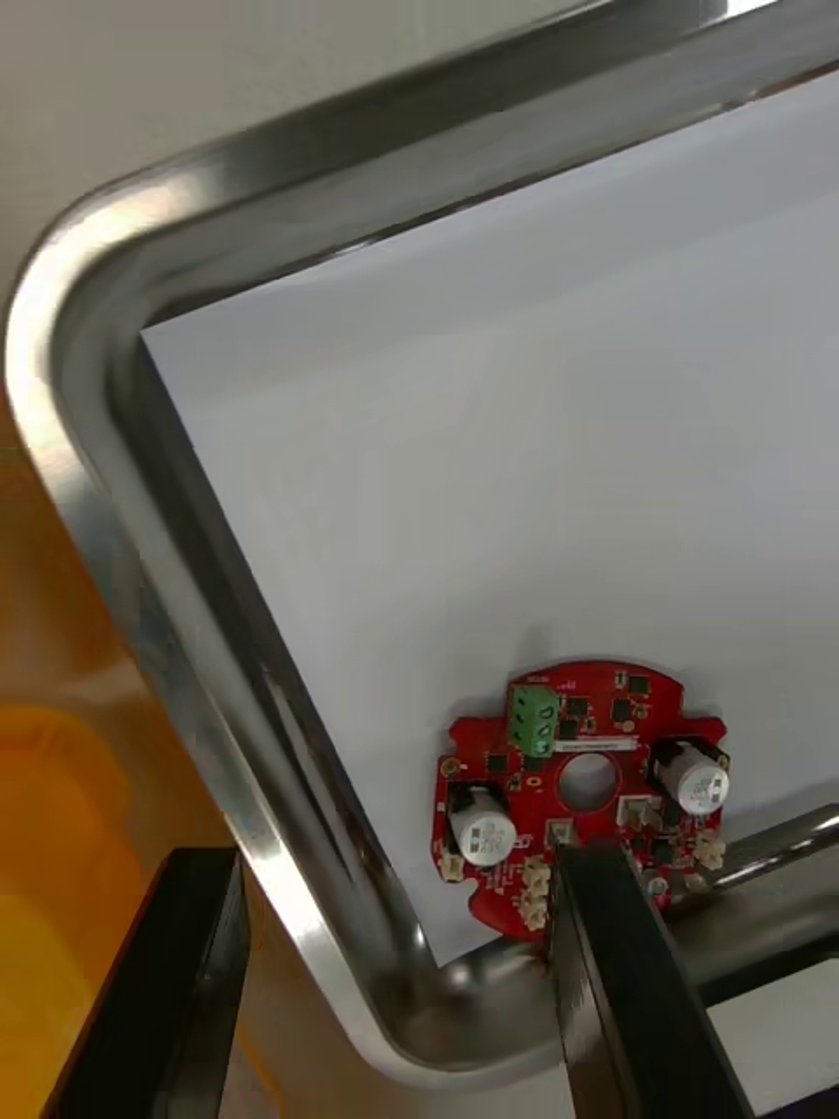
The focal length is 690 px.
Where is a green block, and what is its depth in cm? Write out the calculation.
Location: (533, 717)
Opposite edges: (533, 686), (533, 756)
Size in the image = 756 − 686 = 70 px
True size ≈ 1.9 cm
Depth = focal length × true size ÷ size in the image = 690 × 1.9 ÷ 70 = 18.7 cm
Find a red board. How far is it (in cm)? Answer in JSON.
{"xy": [516, 896], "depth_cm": 20.4}
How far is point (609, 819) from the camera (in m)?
0.21
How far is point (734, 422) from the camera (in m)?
0.18
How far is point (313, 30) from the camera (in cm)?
15.0
